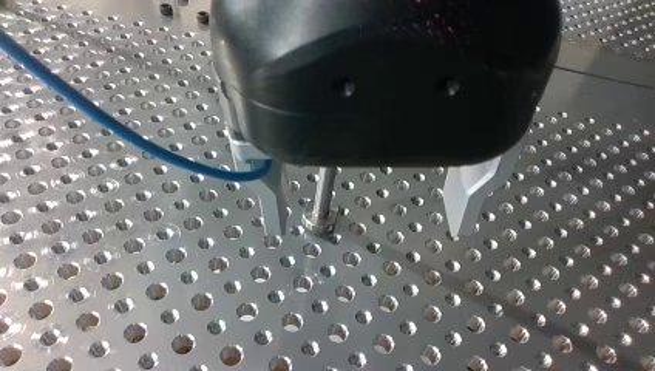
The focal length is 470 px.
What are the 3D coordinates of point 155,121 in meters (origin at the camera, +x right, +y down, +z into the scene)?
(-0.107, -0.045, 0.286)

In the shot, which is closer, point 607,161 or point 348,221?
point 348,221

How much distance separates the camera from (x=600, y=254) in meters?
0.250

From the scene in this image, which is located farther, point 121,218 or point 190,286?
point 121,218

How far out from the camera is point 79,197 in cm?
23.7

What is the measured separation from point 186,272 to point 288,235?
0.167 ft

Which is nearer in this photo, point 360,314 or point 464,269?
point 360,314

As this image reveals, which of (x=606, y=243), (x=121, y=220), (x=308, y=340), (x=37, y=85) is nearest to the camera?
(x=308, y=340)

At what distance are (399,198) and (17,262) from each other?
0.609 feet

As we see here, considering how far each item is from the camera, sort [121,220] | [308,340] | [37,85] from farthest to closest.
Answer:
[37,85], [121,220], [308,340]

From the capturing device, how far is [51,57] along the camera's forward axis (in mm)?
310

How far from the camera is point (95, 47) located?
12.79 inches

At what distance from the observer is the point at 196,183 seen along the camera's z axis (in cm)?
25.0

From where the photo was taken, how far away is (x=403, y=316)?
21.1cm

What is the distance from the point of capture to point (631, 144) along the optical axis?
0.323 metres

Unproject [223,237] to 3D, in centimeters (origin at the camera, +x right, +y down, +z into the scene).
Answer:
(-5.3, 2.0, 22.8)

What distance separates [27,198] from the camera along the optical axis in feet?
0.752

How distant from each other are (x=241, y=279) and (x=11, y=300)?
0.305 feet

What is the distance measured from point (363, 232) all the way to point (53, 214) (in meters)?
0.151

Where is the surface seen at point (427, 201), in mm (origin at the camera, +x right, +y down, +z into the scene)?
(53, 3, 262)

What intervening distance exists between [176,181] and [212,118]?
0.057 metres

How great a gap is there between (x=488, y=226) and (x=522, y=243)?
0.062ft

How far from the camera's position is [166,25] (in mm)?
355
